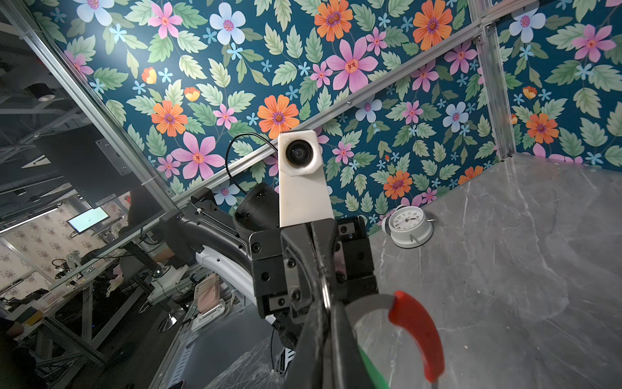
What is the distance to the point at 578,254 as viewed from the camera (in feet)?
1.28

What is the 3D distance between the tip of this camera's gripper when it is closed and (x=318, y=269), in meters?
0.02

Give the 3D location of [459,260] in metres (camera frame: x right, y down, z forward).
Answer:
(0.301, 0.156, 0.496)

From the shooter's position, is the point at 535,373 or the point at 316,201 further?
the point at 535,373

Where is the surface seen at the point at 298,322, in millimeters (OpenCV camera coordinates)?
(-19, 86, 150)

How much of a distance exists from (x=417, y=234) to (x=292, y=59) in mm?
560

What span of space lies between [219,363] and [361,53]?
88.2 cm

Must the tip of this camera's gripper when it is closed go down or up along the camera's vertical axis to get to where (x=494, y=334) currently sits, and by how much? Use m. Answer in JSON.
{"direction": "down", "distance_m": 0.176}

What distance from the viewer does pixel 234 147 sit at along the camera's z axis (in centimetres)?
64.3

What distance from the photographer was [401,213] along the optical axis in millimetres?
652

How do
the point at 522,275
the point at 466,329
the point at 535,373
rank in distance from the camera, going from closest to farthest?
1. the point at 535,373
2. the point at 466,329
3. the point at 522,275

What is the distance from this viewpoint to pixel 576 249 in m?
0.40

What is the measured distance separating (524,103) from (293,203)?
794mm

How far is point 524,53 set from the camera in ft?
1.89

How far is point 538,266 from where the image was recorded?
0.41 meters

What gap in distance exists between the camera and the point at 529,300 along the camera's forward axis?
372 mm

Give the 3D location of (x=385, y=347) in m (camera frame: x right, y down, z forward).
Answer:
(0.113, 0.290, 0.422)

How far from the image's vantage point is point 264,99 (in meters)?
0.62

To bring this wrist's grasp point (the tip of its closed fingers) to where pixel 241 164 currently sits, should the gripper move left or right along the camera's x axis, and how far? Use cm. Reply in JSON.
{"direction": "left", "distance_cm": 24.8}

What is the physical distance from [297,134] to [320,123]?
46.8cm

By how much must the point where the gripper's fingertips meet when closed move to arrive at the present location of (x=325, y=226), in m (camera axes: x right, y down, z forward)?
(0.001, -0.023, 0.071)

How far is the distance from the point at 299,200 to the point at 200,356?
2.372 ft

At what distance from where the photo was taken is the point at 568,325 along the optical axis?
1.061 ft

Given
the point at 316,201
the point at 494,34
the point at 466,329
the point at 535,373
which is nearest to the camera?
the point at 316,201

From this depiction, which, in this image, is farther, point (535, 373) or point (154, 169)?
point (154, 169)

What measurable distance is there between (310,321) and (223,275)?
1.287 ft

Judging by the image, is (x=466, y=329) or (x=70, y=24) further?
(x=70, y=24)
